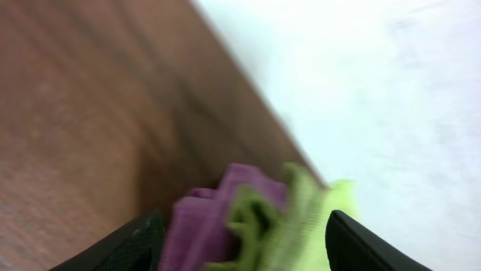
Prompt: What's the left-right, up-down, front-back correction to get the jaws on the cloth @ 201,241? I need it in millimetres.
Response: 28mm left, 69mm down and 49mm forward.

